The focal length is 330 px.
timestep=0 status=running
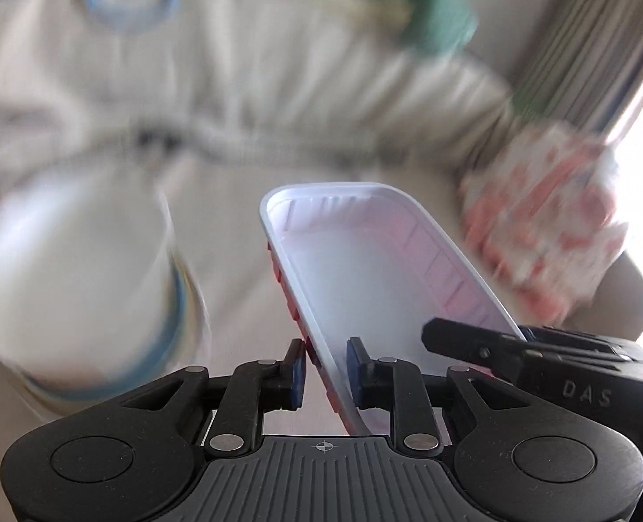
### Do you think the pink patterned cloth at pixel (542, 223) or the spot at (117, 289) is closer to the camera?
spot at (117, 289)

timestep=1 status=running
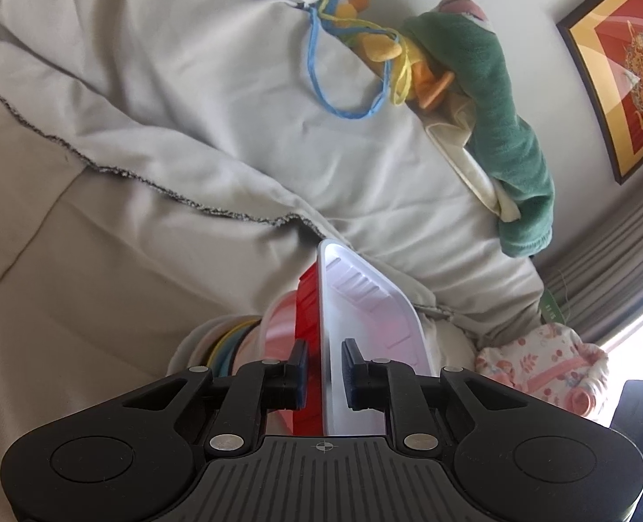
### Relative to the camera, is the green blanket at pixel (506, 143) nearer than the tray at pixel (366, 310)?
Nope

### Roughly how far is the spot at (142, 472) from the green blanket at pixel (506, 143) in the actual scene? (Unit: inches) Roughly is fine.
24

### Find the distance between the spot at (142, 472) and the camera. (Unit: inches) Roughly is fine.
2

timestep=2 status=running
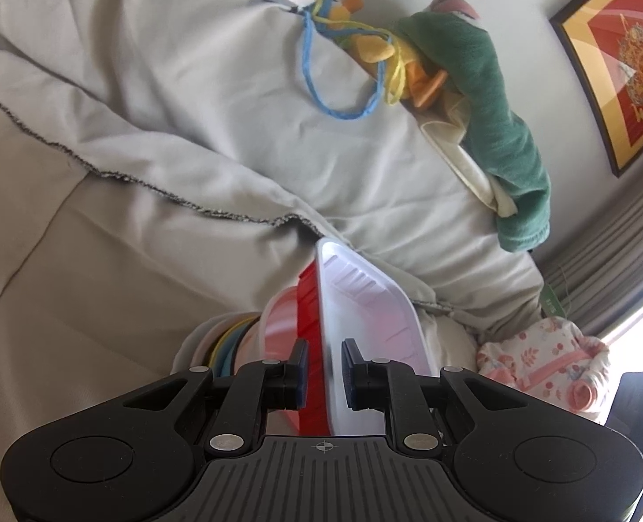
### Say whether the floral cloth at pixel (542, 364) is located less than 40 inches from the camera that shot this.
Yep

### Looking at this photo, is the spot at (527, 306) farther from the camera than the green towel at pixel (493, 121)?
Yep

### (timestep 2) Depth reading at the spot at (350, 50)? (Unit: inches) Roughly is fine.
18

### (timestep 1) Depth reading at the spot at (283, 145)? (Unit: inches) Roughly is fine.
19

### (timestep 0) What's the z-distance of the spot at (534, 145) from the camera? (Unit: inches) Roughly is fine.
23

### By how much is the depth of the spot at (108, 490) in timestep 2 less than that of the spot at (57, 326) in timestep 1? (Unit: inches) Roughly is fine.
6

